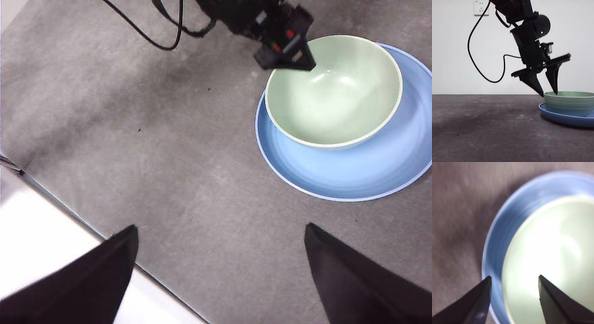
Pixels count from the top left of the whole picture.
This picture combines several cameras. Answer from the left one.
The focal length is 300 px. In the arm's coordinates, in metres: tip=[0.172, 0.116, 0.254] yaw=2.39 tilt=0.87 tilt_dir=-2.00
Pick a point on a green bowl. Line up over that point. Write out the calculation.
Green bowl: pixel (335, 87)
Spot straight below the gripper: (298, 279)
Gap right in the image ≈ 0.069 m
Gap up in the image ≈ 0.226 m
Image right, in the arm's axes = (cos(yaw), sin(yaw)) = (cos(2.39), sin(2.39)) = (-0.731, 0.683)
Image up, in the arm's axes = (-sin(yaw), cos(yaw)) = (-0.683, -0.731)
Move = gap right × image right + gap up × image up = 0.069 × (-0.731, 0.683) + 0.226 × (-0.683, -0.731) = (-0.205, -0.118) m
Goal = tip + move = (0.172, 0.116) + (-0.205, -0.118) = (-0.033, -0.002) m
Distance to move = √((-0.205)² + (-0.118)²) = 0.237 m
Lined up to begin with (within 0.02 m)? 0.237 ≥ 0.02, so no
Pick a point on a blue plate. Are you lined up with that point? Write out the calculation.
Blue plate: pixel (351, 169)
Spot straight below the gripper: (298, 279)
Gap right in the image ≈ 0.070 m
Gap up in the image ≈ 0.114 m
Image right, in the arm's axes = (cos(yaw), sin(yaw)) = (cos(2.39), sin(2.39)) = (-0.731, 0.683)
Image up, in the arm's axes = (-sin(yaw), cos(yaw)) = (-0.683, -0.731)
Move = gap right × image right + gap up × image up = 0.070 × (-0.731, 0.683) + 0.114 × (-0.683, -0.731) = (-0.129, -0.036) m
Goal = tip + move = (0.172, 0.116) + (-0.129, -0.036) = (0.043, 0.080) m
Distance to move = √((-0.129)² + (-0.036)²) = 0.134 m
Lined up (within 0.02 m)? 0.134 ≥ 0.02, so no
